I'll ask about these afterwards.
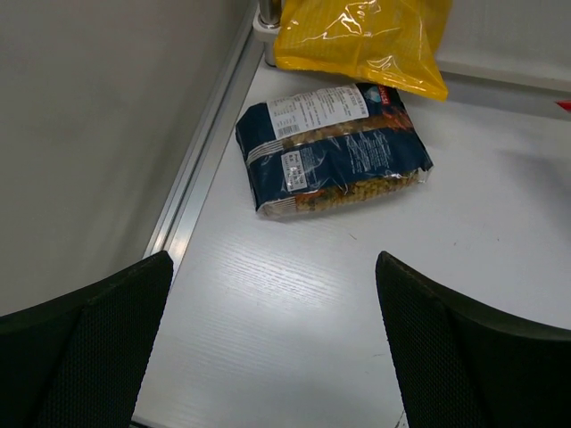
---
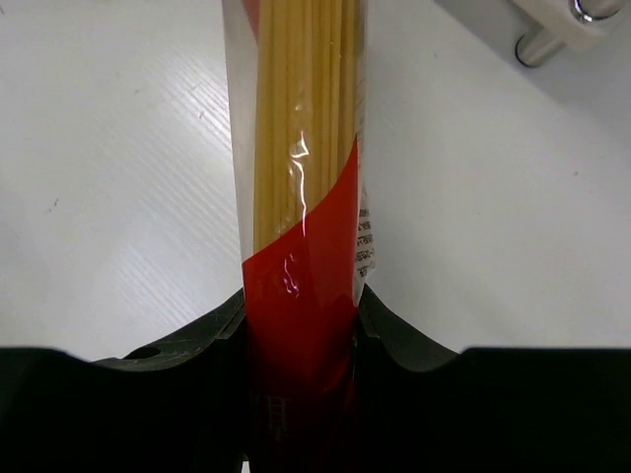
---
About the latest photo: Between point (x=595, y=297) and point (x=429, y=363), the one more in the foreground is point (x=429, y=363).
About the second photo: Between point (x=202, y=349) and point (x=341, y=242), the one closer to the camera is point (x=202, y=349).
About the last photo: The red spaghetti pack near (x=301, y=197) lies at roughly 10 centimetres from the camera.
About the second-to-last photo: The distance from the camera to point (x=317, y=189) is 35 centimetres.
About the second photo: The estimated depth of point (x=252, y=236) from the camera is 10 centimetres.
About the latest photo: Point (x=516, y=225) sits 28 centimetres from the camera.
